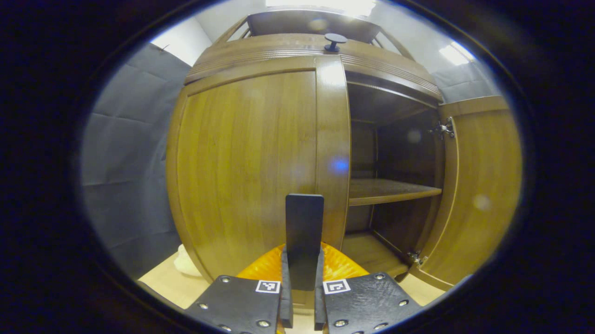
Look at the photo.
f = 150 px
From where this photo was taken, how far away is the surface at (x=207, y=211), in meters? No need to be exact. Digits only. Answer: 0.17
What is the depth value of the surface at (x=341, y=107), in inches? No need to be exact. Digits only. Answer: 5
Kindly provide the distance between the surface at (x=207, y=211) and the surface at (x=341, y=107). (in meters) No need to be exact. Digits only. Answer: 0.22
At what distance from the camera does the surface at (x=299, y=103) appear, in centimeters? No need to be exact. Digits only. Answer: 15
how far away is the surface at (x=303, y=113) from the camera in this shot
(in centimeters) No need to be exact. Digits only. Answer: 15
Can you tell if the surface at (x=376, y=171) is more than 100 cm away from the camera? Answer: No
